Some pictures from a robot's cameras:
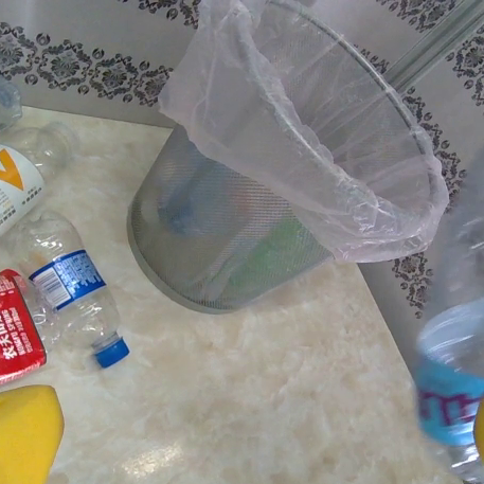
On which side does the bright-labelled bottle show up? left
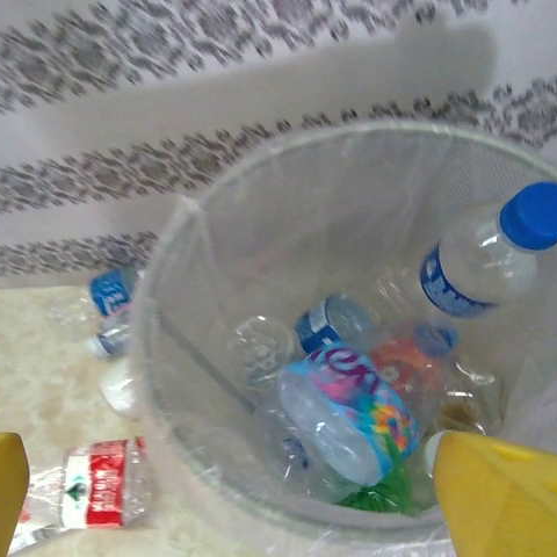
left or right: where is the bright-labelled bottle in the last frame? right
